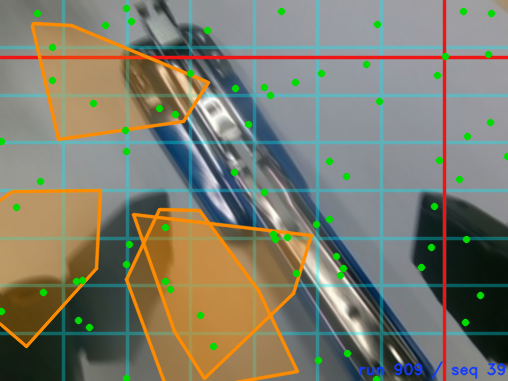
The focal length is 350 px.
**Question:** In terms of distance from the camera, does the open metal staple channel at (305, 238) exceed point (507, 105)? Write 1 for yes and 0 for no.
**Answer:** 0

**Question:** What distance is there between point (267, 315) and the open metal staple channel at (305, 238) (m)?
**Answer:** 0.045 m

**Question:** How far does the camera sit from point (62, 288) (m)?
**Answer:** Estimated at 0.064 m.

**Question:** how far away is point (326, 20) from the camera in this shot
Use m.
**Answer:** It's 0.227 m away.

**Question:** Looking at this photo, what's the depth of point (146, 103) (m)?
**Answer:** It's roughly 0.185 m from the lens.

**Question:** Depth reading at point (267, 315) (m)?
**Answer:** Roughly 0.155 m from the viewpoint.

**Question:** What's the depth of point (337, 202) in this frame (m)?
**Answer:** Maybe 0.176 m.

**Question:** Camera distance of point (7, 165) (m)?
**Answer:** Around 0.187 m.

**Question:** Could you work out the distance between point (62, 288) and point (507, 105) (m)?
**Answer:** 0.237 m or so.

